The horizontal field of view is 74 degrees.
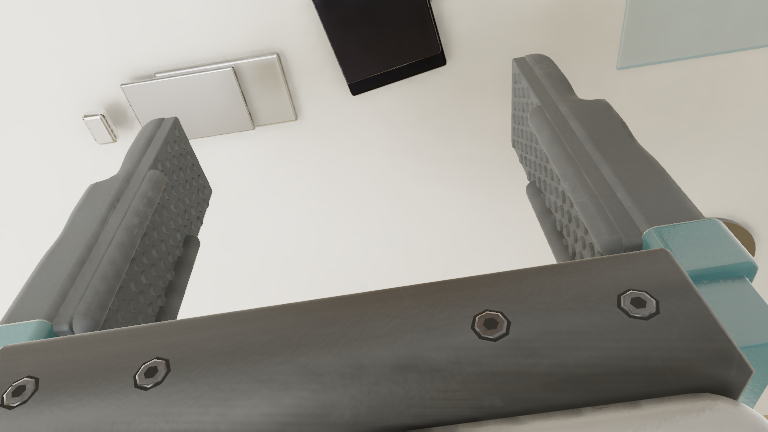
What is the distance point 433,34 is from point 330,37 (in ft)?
0.123

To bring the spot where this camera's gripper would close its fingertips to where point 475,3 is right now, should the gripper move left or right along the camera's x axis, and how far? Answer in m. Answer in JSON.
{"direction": "right", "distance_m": 0.043}

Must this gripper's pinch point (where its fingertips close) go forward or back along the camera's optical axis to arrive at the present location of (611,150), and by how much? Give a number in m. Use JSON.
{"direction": "back", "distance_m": 0.051}

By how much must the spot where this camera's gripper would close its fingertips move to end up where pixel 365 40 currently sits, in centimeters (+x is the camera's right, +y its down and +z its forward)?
(0.3, -3.9, 3.5)

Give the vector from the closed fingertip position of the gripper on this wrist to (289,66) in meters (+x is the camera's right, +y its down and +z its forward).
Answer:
(-0.027, -0.033, 0.047)

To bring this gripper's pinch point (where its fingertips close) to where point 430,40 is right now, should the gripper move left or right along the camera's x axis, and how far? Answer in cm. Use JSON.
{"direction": "right", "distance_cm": 2.7}

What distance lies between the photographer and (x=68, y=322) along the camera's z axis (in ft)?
0.290

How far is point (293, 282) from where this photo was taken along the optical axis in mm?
277

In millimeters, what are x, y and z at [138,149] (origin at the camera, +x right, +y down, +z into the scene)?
(-64, -17, 131)

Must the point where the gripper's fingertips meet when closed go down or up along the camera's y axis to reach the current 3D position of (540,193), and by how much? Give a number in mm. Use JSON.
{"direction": "down", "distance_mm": 20}

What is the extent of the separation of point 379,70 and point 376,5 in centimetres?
2.4

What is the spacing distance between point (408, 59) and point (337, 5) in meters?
0.032

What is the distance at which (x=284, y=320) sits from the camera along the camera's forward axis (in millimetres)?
68

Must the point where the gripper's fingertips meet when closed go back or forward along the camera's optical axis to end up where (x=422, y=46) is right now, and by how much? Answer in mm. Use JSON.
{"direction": "forward", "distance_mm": 37}

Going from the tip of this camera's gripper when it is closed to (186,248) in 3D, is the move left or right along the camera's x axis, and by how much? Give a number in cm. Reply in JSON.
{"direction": "left", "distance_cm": 4.3}

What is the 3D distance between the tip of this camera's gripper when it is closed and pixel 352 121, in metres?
0.065

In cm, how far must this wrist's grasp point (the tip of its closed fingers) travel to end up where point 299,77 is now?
6.2

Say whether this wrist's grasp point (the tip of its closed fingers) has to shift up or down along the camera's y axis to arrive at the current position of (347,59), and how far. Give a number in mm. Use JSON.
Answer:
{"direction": "up", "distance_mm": 33}

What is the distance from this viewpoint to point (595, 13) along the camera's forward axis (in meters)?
0.189

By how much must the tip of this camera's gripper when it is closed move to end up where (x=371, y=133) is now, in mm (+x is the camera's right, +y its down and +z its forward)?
(4, -10, 68)
